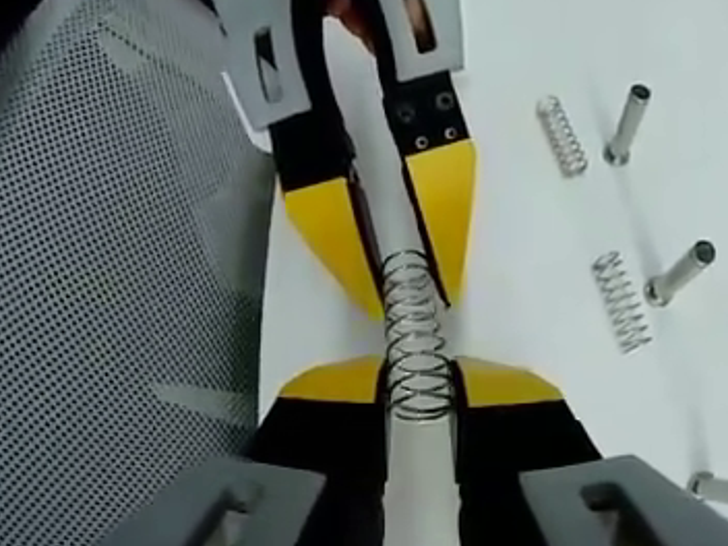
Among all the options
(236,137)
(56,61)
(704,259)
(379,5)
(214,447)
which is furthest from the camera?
(236,137)

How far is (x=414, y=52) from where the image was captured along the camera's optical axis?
0.119m

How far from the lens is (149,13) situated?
8.34 inches

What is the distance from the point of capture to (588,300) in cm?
20.8

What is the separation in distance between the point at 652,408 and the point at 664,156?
0.525 ft

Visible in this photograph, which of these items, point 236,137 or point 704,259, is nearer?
point 704,259

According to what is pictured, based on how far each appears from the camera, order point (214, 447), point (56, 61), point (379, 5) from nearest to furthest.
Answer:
point (379, 5) < point (56, 61) < point (214, 447)

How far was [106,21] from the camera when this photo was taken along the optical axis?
187 mm

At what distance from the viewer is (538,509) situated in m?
0.055

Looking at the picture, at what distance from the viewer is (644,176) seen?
0.225 meters

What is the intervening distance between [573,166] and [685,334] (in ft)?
0.394

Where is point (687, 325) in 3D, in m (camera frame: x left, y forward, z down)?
(-0.169, 0.187, 0.037)

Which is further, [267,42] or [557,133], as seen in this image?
[557,133]

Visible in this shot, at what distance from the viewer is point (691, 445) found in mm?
163

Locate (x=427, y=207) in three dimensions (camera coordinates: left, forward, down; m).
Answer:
(-0.019, 0.129, -0.019)

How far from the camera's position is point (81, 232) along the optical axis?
7.36 inches

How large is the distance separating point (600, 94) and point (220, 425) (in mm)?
328

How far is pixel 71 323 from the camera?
178mm

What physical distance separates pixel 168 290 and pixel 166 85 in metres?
0.121

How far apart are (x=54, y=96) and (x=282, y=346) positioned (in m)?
0.181

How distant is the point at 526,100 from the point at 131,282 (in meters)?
0.270

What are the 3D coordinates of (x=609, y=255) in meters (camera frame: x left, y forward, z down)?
(-0.133, 0.214, -0.005)

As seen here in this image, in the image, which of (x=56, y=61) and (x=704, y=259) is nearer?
(x=704, y=259)
